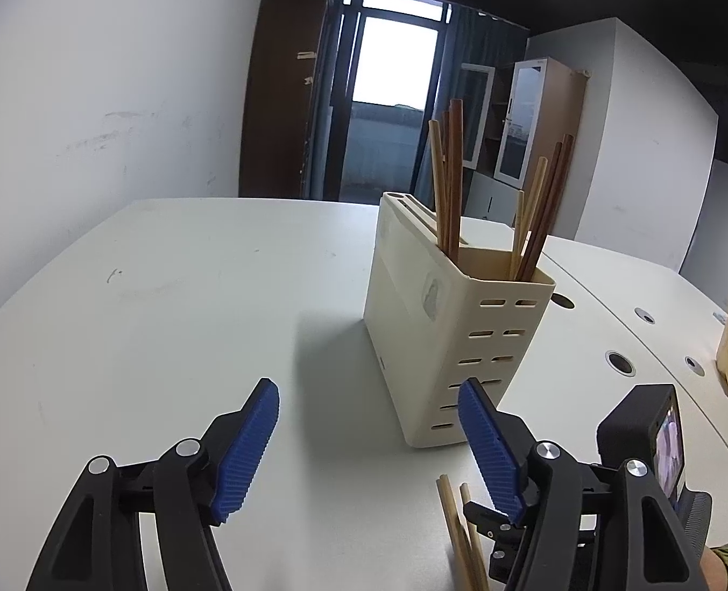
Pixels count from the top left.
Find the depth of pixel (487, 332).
20.0 centimeters
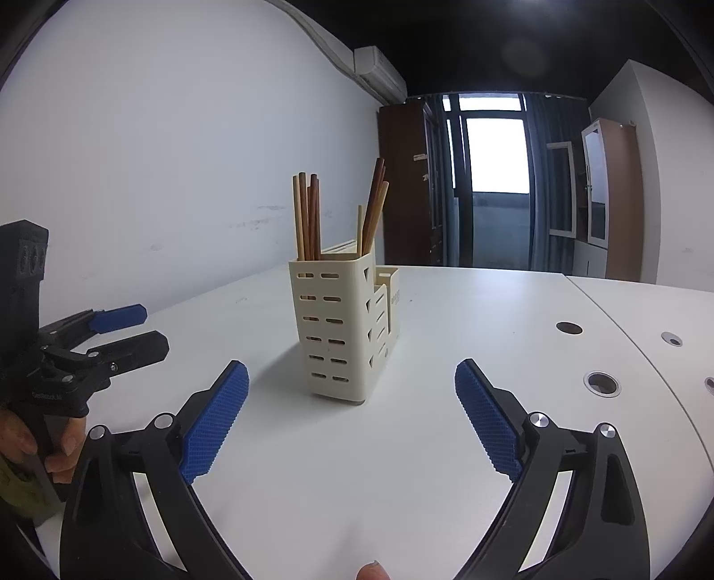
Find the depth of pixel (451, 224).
309.2 centimeters
